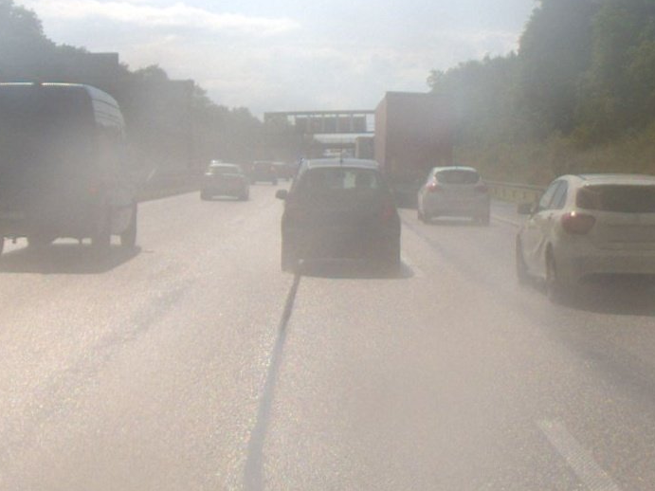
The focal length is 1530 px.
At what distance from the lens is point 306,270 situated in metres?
22.3

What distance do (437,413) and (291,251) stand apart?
11995mm

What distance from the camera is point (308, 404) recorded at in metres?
9.88

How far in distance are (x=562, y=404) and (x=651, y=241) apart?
700 cm

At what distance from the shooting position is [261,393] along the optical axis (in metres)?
10.3

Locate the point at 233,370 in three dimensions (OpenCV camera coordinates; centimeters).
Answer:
(-68, 86, 1120)

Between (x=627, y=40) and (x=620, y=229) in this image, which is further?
(x=627, y=40)

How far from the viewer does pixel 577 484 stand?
7.29 metres

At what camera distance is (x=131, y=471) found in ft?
25.1

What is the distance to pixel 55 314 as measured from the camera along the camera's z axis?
1560 centimetres

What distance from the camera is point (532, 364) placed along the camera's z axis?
11.9 metres

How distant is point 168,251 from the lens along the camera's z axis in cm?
2681

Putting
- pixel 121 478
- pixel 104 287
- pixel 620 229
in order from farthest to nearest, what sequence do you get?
1. pixel 104 287
2. pixel 620 229
3. pixel 121 478

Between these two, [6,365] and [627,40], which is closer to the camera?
[6,365]

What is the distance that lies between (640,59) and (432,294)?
49.5 metres

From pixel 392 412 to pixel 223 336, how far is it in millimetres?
4311

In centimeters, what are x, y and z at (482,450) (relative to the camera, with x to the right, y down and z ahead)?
(86, 107, 847)

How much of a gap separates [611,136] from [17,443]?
73.1 metres

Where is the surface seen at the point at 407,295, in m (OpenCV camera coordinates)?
(0.94, 0.56, 18.04)

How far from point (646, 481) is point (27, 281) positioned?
13173mm

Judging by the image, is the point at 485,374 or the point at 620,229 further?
the point at 620,229

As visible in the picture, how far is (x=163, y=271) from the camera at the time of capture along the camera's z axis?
72.2 ft

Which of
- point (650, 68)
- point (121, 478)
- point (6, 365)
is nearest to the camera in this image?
point (121, 478)
